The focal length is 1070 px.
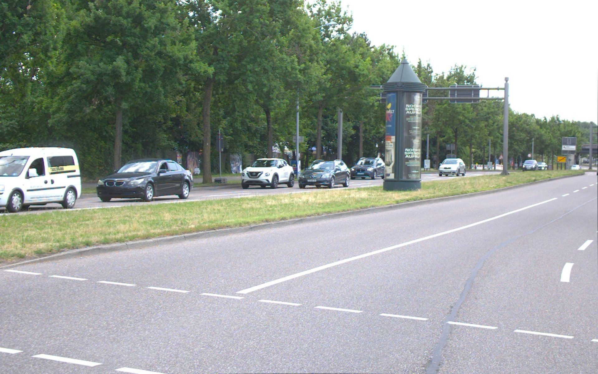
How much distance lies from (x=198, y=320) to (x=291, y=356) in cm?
172

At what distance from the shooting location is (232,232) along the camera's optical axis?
19498mm

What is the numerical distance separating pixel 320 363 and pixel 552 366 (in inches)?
74.7

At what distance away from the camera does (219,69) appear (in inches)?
1904

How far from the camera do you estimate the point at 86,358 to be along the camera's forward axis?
786 centimetres

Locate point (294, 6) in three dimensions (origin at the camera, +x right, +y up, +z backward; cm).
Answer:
(-13, 877, -5336)

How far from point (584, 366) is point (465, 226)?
53.9ft

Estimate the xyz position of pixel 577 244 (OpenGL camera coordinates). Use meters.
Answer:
(5.48, -1.19, -20.84)

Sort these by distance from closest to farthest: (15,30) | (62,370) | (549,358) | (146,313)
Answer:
(62,370)
(549,358)
(146,313)
(15,30)

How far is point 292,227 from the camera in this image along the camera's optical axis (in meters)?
21.6

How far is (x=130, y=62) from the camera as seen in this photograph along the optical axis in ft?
144

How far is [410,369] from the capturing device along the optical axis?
7980mm

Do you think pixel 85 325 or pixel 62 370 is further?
pixel 85 325

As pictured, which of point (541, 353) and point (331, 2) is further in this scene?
point (331, 2)

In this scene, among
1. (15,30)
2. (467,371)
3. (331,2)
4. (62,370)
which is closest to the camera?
(62,370)

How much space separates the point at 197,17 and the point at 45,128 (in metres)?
9.90

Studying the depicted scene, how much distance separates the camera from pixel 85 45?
151 ft

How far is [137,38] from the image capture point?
45262mm

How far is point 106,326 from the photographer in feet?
29.9

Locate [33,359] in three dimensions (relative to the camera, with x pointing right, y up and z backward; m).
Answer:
(-1.88, -1.25, -7.63)

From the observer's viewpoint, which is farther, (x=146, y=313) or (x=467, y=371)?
(x=146, y=313)

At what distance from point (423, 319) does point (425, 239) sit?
9.92m

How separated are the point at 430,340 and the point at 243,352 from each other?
1834 millimetres
